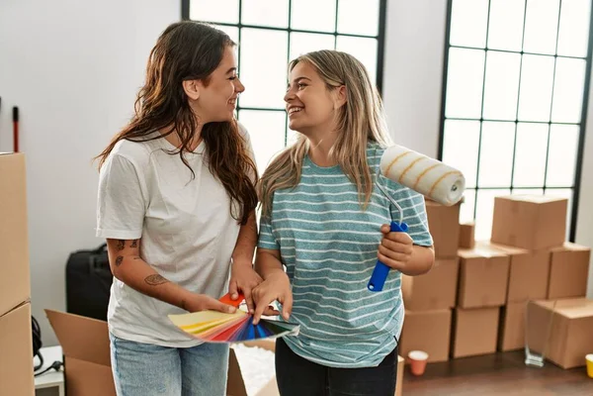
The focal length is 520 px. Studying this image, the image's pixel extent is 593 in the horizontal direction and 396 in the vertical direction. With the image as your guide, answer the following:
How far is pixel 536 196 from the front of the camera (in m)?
3.12

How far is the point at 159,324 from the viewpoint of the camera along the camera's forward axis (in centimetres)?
117

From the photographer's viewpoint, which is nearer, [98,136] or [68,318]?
[68,318]

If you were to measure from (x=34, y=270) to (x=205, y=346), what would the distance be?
5.54 feet

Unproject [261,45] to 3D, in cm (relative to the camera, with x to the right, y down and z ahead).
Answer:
(-20, -86, 294)

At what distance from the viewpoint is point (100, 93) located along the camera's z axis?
2549 millimetres

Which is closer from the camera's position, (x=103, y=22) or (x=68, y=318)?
(x=68, y=318)

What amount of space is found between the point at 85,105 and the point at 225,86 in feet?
5.35

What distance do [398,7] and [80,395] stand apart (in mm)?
2557

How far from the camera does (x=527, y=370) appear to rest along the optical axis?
282cm

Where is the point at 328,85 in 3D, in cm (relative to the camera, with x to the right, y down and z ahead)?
(7, -26, 119)

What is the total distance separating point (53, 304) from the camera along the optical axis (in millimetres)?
2600

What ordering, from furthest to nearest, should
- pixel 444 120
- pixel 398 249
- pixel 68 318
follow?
pixel 444 120, pixel 68 318, pixel 398 249

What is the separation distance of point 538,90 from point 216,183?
3.12 metres

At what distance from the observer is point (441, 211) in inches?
108

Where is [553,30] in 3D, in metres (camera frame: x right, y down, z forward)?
(1.76, -1.15, 3.56)

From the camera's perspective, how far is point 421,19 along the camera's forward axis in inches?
121

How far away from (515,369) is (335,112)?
227cm

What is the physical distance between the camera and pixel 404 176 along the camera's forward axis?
3.31 ft

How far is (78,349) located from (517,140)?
10.1 feet

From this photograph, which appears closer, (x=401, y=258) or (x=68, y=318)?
(x=401, y=258)

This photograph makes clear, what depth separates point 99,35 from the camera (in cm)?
251

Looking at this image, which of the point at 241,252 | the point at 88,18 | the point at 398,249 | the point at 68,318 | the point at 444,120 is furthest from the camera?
the point at 444,120
